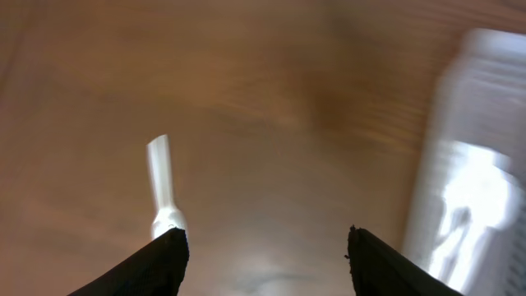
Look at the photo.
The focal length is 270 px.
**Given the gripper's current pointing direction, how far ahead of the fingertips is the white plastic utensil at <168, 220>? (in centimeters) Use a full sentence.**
The approach depth from the fingertips to the white plastic utensil at <168, 220> is about 21.9 centimeters.

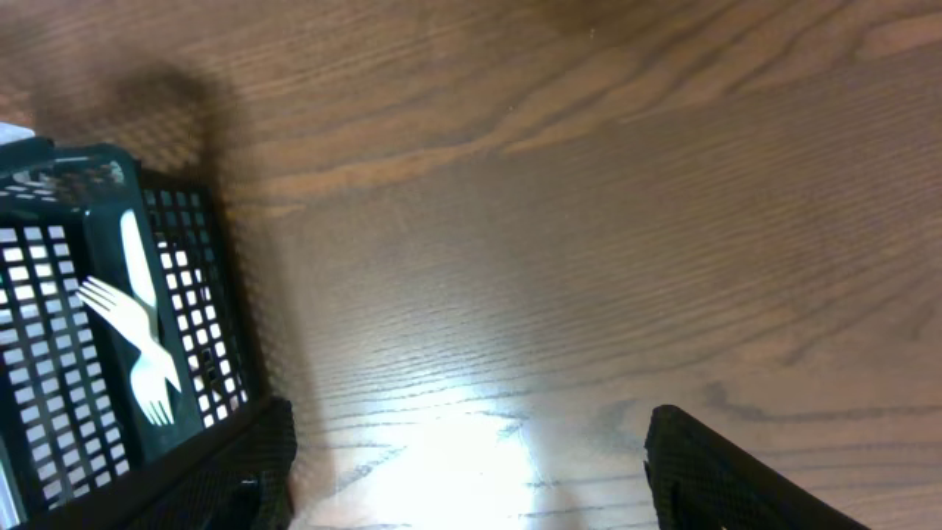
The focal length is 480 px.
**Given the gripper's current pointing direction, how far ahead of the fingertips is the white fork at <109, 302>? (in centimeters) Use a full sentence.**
The approach depth from the fingertips to the white fork at <109, 302> is about 21.6 centimeters.

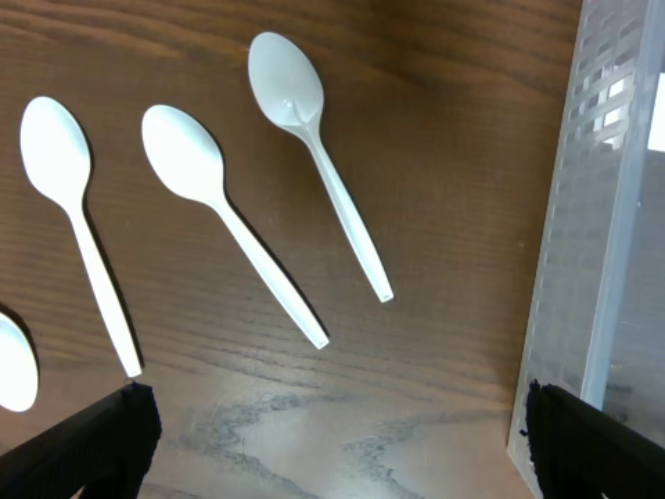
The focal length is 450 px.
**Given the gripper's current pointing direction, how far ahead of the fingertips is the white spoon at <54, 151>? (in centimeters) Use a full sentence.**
The approach depth from the fingertips to the white spoon at <54, 151> is about 18.2 centimeters.

